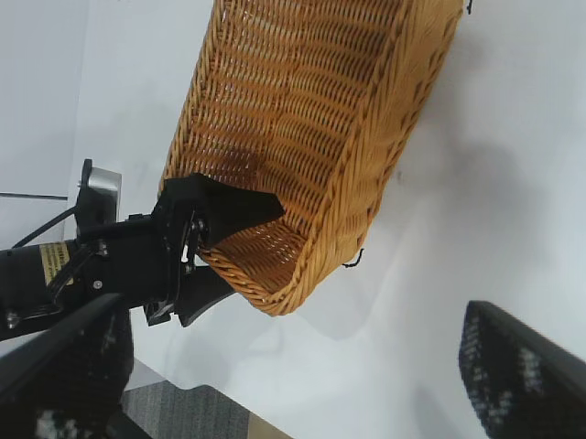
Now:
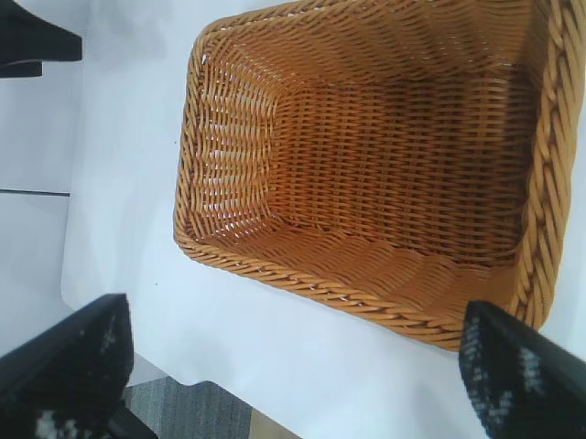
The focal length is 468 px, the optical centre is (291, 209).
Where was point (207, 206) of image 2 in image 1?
hidden
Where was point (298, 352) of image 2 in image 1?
[296, 356]
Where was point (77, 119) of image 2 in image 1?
[74, 123]
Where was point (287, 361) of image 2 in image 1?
[284, 365]
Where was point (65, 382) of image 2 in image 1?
on the gripper
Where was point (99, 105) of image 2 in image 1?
[96, 109]
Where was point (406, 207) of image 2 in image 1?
moved
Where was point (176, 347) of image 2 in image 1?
[173, 350]
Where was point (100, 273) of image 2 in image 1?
hidden
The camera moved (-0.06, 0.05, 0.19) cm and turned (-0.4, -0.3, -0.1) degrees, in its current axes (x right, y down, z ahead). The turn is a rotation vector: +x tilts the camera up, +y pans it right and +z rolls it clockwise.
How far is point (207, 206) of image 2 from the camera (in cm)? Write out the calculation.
Same point in image 1: hidden, so can't triangulate
Depth ≈ 39.3 cm
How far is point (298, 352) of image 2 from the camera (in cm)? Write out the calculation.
Same point in image 1: (296, 356)
Lens distortion: small
Corrected for the turn = (296, 356) rotated by (0.4, 0.3, 0.1) degrees = (298, 352)
Shift in x = 298 - 298 = 0 px, too small to triangulate
Depth ≈ 42.6 cm
